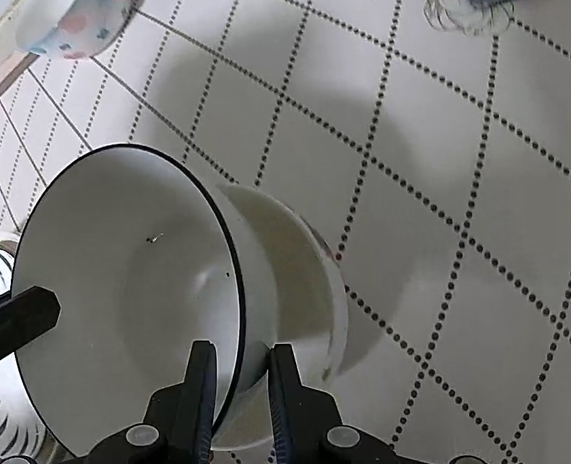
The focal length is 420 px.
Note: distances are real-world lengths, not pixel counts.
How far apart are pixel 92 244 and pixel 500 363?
187 millimetres

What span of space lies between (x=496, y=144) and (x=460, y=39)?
61 mm

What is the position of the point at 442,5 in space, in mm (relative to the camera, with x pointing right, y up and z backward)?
(90, 125, -195)

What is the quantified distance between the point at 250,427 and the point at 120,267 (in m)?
0.089

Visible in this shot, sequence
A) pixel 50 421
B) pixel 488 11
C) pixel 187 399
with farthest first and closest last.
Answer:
pixel 488 11
pixel 50 421
pixel 187 399

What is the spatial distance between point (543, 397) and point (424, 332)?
2.65 inches

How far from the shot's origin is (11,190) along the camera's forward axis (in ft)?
1.144

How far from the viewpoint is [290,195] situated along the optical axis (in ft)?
0.719

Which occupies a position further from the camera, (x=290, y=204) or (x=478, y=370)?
(x=290, y=204)

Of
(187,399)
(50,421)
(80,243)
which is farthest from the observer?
(80,243)

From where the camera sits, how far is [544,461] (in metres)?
0.143

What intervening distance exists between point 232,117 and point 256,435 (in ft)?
0.579

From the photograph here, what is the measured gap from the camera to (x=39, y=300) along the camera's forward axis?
14.3 centimetres

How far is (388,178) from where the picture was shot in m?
0.198

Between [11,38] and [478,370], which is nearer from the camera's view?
[478,370]

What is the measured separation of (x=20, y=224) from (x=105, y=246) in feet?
0.773

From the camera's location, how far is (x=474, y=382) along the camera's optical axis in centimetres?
16.6

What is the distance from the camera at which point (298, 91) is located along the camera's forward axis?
0.226m

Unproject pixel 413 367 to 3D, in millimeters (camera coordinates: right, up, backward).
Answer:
(60, -62, -180)

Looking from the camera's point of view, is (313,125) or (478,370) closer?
(478,370)

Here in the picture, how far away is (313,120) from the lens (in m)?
0.219

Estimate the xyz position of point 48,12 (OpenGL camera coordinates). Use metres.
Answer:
(-0.216, 0.212, -0.306)

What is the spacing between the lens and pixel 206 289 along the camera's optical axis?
16.9 cm
